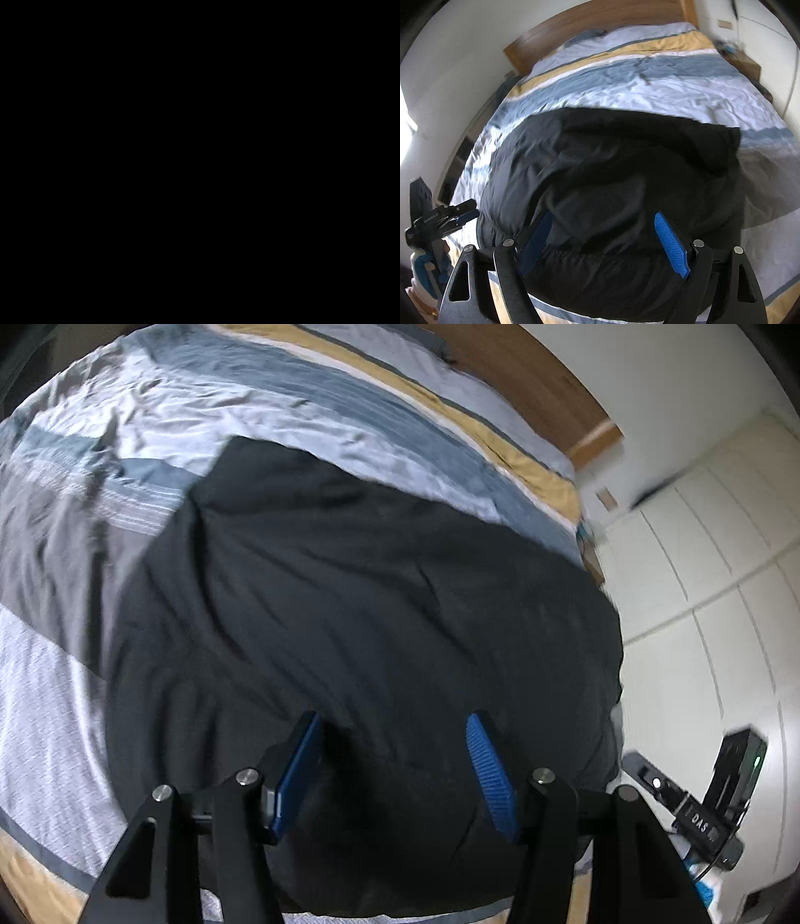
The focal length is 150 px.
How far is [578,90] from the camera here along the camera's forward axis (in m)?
0.638

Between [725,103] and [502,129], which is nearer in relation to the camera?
[725,103]

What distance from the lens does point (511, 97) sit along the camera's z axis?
3.317ft

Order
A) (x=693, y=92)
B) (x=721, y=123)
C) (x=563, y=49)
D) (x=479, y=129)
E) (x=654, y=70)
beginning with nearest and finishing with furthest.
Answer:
(x=721, y=123)
(x=693, y=92)
(x=654, y=70)
(x=563, y=49)
(x=479, y=129)

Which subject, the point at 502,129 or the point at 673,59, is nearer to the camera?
the point at 673,59

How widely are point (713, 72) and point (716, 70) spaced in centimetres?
4.3

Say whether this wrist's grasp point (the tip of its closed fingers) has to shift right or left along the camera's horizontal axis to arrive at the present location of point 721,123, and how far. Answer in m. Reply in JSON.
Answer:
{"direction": "right", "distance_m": 0.325}

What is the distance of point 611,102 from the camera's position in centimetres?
51.0

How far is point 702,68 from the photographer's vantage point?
478mm

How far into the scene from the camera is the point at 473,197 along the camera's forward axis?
1.695ft

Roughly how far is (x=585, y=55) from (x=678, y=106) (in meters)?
0.880

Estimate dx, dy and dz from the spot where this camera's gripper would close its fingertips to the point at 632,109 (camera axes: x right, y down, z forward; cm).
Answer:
(9.1, -23.3, 32.3)

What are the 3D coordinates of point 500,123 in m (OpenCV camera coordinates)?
(-0.696, -0.319, 0.828)

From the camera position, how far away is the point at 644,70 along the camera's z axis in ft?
1.861

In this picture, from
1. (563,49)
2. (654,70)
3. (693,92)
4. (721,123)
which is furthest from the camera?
(563,49)

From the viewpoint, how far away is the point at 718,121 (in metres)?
0.323

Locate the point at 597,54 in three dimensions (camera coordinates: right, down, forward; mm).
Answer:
(-48, -804, 842)

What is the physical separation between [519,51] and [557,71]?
742 mm

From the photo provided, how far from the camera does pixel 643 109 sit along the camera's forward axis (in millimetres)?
431

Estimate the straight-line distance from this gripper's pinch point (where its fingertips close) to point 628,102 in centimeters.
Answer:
44.5

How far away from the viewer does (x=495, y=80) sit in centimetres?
130.5

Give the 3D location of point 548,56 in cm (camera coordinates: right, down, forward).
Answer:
(-50.8, -104.3, 103.7)

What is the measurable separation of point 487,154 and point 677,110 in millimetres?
906

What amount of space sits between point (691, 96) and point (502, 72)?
1.996 meters

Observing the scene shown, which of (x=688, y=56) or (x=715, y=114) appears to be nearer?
(x=715, y=114)

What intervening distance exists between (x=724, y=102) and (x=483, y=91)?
2.113 metres
